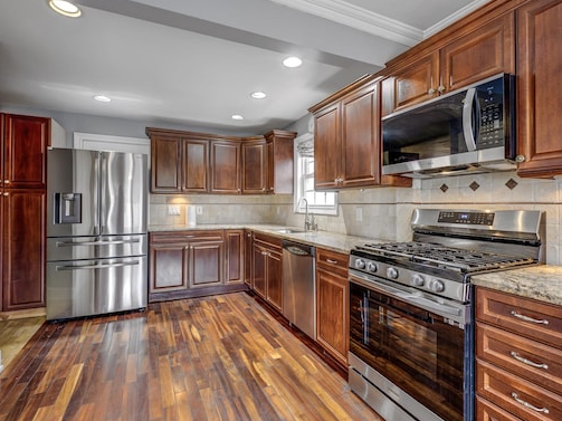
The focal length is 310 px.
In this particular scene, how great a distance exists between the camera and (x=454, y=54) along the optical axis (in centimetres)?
180

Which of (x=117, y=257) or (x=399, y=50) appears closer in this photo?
(x=399, y=50)

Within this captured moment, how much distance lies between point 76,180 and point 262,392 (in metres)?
2.78

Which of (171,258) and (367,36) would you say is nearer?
(367,36)

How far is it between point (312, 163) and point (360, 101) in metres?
1.71

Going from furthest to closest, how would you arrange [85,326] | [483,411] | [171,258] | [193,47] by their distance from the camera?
1. [171,258]
2. [85,326]
3. [193,47]
4. [483,411]

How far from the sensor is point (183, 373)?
7.36 ft

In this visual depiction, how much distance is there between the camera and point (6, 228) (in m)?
3.22

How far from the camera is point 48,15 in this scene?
1982mm

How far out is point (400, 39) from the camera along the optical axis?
2.18 meters

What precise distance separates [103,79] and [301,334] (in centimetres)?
301

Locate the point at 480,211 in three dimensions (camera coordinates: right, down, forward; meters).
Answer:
(1.26, 0.01, 1.98)

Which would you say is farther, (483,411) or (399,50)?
(399,50)

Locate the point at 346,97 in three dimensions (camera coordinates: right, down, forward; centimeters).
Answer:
(56, -96, 268)

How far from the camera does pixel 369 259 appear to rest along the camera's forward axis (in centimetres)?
194

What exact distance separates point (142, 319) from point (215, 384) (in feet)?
5.17

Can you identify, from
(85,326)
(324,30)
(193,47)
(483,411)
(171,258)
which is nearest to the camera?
(483,411)

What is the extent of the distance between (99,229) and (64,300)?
2.63ft

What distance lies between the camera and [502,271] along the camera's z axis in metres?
1.47

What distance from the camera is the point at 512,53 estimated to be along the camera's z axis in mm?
1529

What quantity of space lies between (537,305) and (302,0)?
1896 mm

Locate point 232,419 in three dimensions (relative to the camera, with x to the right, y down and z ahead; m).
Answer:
(-0.27, 1.18, 1.77)

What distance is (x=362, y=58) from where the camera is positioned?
2073 millimetres
